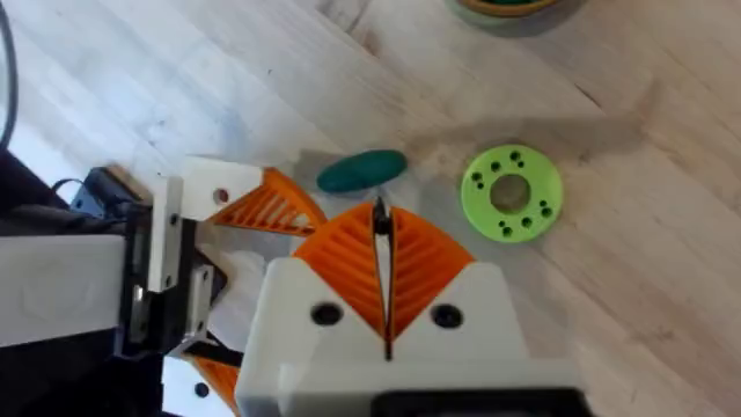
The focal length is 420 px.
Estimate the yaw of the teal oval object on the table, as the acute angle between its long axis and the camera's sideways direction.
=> Approx. 15 deg.
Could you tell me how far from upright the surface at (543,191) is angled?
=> Approx. 86 deg.
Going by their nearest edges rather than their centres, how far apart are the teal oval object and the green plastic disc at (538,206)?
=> Approx. 53mm.
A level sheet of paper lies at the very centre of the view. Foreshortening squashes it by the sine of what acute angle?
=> Approx. 74 deg.
